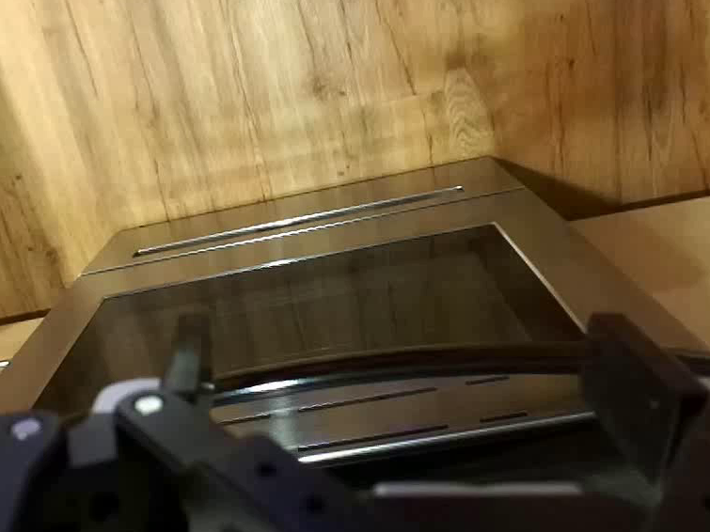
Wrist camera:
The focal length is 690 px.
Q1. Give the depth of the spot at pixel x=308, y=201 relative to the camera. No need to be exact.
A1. 130cm

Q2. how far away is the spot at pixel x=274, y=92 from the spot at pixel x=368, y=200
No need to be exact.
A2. 27cm

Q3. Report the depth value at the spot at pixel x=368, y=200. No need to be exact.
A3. 124cm

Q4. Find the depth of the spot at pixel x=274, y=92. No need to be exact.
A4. 128cm

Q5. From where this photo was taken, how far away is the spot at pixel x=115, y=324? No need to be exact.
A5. 91cm

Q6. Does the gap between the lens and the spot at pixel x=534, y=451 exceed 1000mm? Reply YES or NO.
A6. NO

